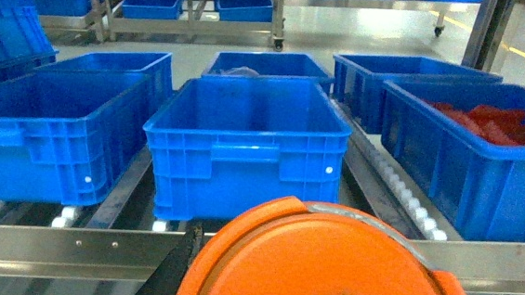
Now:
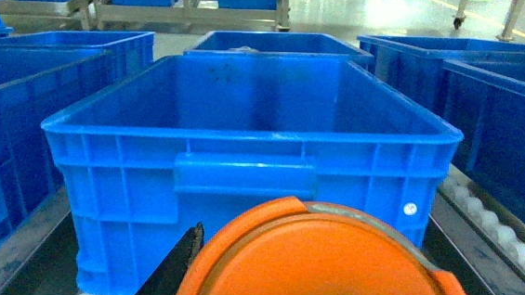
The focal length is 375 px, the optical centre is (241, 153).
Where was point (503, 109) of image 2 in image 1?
[410, 116]
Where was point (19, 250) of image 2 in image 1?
[119, 198]
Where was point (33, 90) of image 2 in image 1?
[116, 106]
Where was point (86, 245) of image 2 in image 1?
[161, 191]
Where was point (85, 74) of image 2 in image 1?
[137, 93]
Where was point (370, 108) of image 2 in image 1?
[322, 116]
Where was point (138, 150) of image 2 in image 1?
[193, 140]
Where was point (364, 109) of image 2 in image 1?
[320, 117]
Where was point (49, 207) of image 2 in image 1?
[127, 177]
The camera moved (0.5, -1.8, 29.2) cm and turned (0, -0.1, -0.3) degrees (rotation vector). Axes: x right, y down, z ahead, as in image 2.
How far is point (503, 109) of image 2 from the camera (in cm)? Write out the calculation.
In image 1: (410, 116)
Lens distortion: small
Without the rotation = (410, 116) rotated by (0, 0.1, 0.3) degrees = (411, 117)
Shift in x = 411 - 503 = -92 px
Pixels from centre = 411 - 241 = 170 px
Depth = (focal length * move right - pixels from centre * move ahead) / shift = (375 * 0.5 - 170 * 29.2) / (-92) = (187.5 - 4964) / (-92) = -4776.5 / (-92) = 51.9 cm
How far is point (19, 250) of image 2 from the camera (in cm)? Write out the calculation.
In image 1: (119, 198)
Lens distortion: small
Without the rotation = (119, 198) rotated by (0, 0.1, 0.3) degrees = (119, 197)
Shift in x = 119 - 19 = 100 px
Pixels from centre = 119 - 241 = -122 px
Depth = (focal length * move right - pixels from centre * move ahead) / shift = (375 * 0.5 - (-122) * 29.2) / 100 = (187.5 - (-3562.4)) / 100 = 3749.9 / 100 = 37.5 cm
